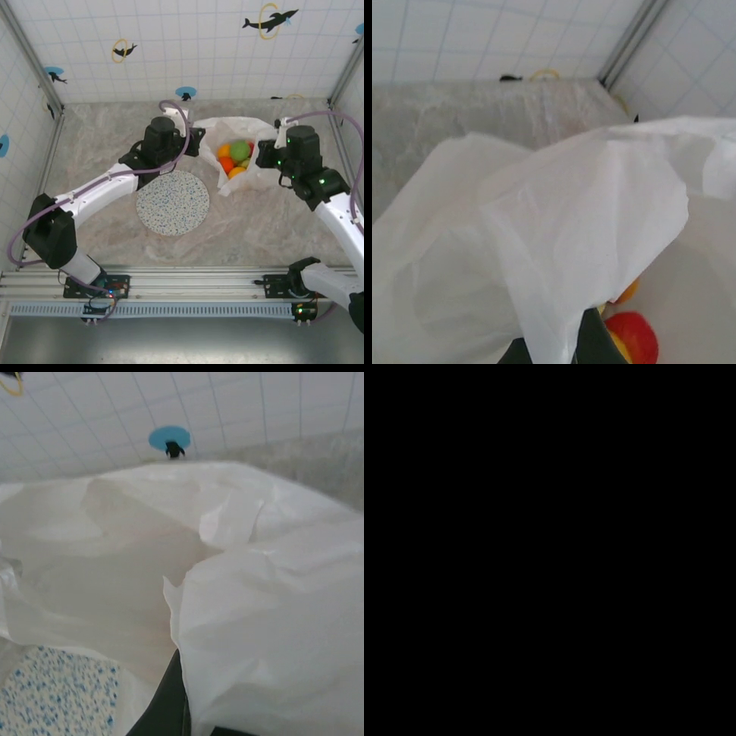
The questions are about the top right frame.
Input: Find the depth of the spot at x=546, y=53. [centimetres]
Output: 64.0 centimeters.
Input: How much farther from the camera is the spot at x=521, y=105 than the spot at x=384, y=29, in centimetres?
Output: 13.4 centimeters.
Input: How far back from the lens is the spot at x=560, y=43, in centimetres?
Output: 63.9 centimeters.
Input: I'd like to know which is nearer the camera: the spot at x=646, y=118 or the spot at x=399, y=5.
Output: The spot at x=399, y=5.
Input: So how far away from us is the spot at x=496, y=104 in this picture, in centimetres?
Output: 55.4 centimeters.
